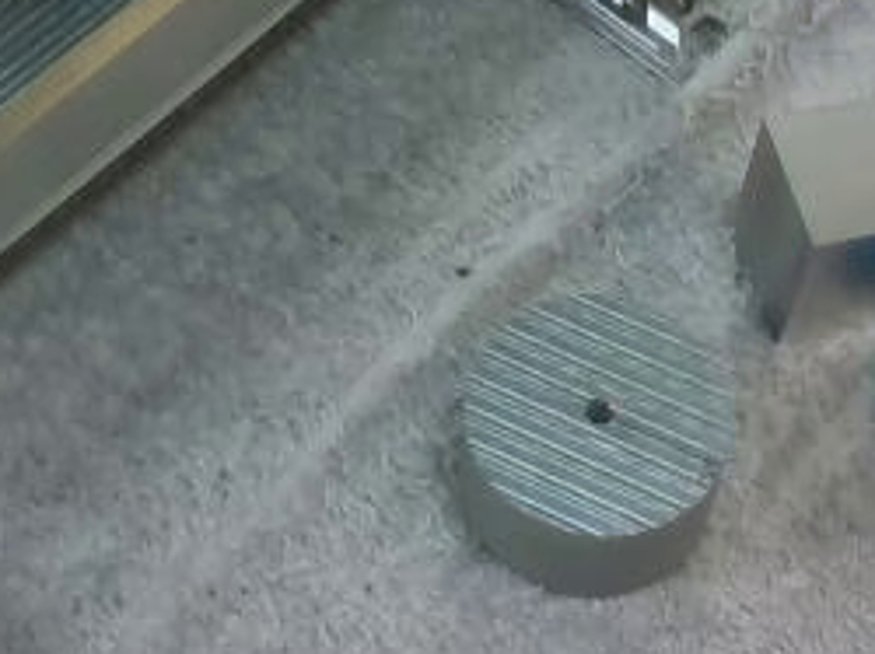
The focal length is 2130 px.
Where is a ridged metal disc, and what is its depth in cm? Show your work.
Position in the image: (596, 452)
Endpoints: (525, 574), (650, 324)
Size in pixels = sqrt((650 - 525)**2 + (574 - 324)**2) = 280 px
Real size ~ 5.1 cm
Depth = focal length * real size / size in pixels = 2130 * 5.1 / 280 = 38.8 cm
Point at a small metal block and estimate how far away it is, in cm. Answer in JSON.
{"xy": [869, 190], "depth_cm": 39.9}
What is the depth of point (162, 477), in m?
0.41
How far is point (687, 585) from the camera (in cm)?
39.9
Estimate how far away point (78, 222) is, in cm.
43.6
